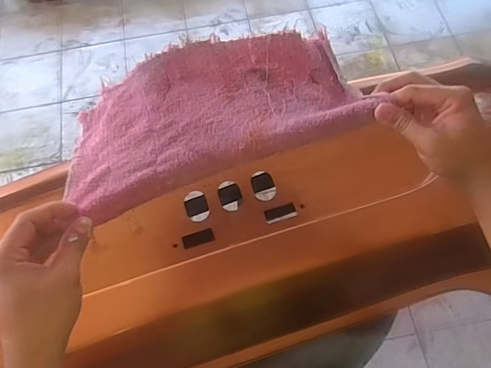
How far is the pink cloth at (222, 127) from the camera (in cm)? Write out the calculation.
Endpoints: (79, 211), (384, 96)
Physical span: about 34.8 cm
Apparent span = sqrt((384 - 79)^2 + (211 - 96)^2) = 326 px
Focal length: about 410 px
Distance from the camera = focal length * physical span / apparent span = 410 * 34.8 / 326 = 43.8 cm
